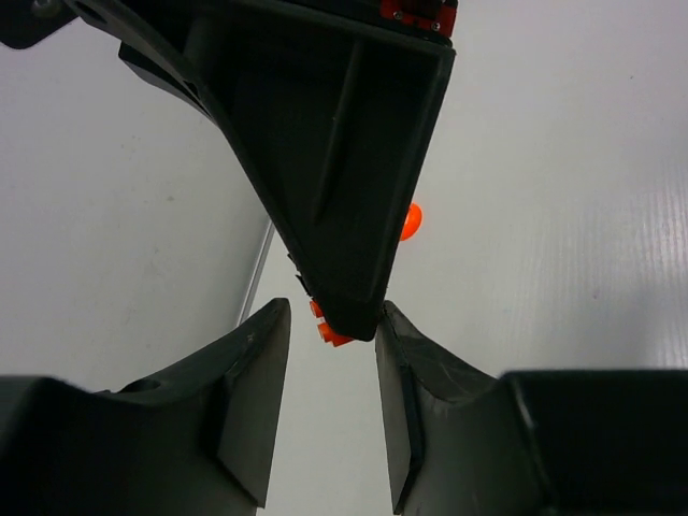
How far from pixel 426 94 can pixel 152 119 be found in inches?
22.85

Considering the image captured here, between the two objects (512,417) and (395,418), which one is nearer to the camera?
(512,417)

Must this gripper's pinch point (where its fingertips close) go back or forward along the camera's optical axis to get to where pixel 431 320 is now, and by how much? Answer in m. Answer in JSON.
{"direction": "forward", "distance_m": 0.244}

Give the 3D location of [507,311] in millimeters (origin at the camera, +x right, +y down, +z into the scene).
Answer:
(134, 40, 349)

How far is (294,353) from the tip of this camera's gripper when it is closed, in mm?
368

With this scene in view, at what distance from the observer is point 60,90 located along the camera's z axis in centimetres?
50.5

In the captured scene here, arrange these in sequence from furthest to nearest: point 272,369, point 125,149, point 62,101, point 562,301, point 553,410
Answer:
1. point 125,149
2. point 62,101
3. point 562,301
4. point 272,369
5. point 553,410

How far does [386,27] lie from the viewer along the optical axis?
103 mm

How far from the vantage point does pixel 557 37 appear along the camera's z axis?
43.0 cm

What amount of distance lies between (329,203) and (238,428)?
5.9cm

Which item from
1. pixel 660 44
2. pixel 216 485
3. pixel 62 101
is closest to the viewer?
pixel 216 485

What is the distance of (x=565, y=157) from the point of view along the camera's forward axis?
0.370 meters

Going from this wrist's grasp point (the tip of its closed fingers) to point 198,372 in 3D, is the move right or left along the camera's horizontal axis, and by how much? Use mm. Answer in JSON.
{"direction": "left", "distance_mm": 24}

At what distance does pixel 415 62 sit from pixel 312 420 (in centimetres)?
40.1

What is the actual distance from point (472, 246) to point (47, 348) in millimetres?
485

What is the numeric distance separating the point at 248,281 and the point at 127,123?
11.09 inches

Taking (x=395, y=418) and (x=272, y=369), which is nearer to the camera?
(x=395, y=418)

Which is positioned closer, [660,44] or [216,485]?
[216,485]

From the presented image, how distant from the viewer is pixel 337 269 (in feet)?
0.377

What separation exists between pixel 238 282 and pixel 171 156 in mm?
210

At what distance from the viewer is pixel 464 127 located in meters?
0.466

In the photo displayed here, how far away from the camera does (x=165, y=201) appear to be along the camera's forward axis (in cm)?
59.0

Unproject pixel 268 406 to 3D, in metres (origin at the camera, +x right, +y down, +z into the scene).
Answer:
(-0.021, 0.039, 0.114)

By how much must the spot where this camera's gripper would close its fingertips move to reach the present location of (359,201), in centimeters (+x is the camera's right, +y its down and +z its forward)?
(0.9, -3.3, -3.7)

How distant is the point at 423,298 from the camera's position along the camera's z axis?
411 millimetres

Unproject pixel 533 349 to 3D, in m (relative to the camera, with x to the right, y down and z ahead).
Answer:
(0.144, 0.067, 0.323)

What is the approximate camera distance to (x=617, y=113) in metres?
0.355
